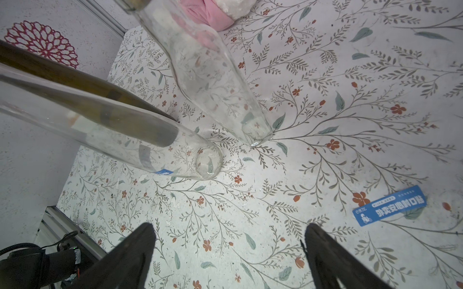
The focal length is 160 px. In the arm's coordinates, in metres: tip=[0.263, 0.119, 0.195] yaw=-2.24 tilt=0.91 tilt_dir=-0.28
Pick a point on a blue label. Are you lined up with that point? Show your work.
Blue label: pixel (389, 206)
Where the gripper would land if it went straight down: (283, 216)
Error right in the image ≈ 0.131 m
Error up in the image ≈ 0.015 m
Image right, in the arm's axes = (cos(yaw), sin(yaw)) = (cos(-2.24), sin(-2.24)) = (-0.620, -0.784)
Image up, in the arm's axes = (-sin(yaw), cos(yaw)) = (0.784, -0.620)
Move = error right × image right + error up × image up = 0.131 × (-0.620, -0.784) + 0.015 × (0.784, -0.620) = (-0.069, -0.112) m
Goal = tip + move = (0.263, 0.119) + (-0.069, -0.112) = (0.194, 0.007) m
Distance to move = √((-0.069)² + (-0.112)²) = 0.132 m
Lined up (within 0.02 m)? 0.132 ≥ 0.02, so no
